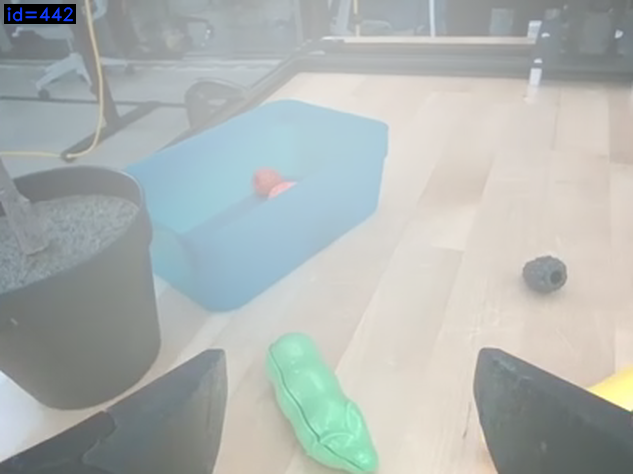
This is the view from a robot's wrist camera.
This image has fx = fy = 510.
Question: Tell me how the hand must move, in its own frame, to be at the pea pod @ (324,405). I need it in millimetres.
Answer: 3 mm left, 75 mm down, 104 mm forward.

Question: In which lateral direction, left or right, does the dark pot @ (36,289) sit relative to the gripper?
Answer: Left.

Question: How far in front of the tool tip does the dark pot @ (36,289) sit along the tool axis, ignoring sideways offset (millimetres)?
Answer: 102 mm.

